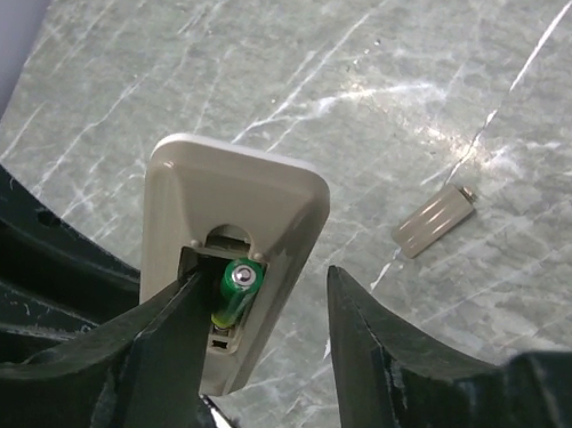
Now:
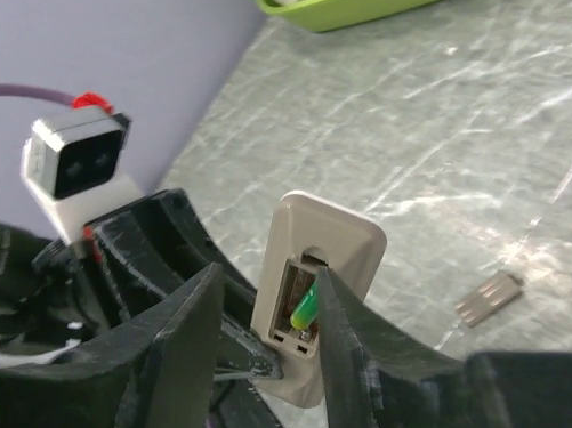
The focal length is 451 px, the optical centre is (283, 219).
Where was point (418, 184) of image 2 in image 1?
[339, 73]
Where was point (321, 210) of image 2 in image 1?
moved
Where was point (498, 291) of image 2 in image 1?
[445, 211]
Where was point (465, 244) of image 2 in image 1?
[402, 152]
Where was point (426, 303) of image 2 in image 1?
[357, 230]
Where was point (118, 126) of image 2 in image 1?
moved
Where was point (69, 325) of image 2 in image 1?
out of view
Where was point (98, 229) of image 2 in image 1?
out of view
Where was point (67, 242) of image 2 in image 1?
out of view
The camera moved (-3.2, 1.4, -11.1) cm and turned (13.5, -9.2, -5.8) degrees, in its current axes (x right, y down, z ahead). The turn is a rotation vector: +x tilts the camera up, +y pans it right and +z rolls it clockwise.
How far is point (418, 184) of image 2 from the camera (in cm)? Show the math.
Same point in image 1: (339, 73)
Lens distortion: small
Without the rotation = (339, 73) rotated by (-13.5, 9.2, 5.8) degrees = (420, 191)
Shift in y = 191 - 184 = 7 px, too small to triangulate
Estimated depth: about 46.6 cm
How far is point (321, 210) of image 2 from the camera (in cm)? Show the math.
Same point in image 1: it moved, so can't triangulate
Estimated depth: about 18.1 cm
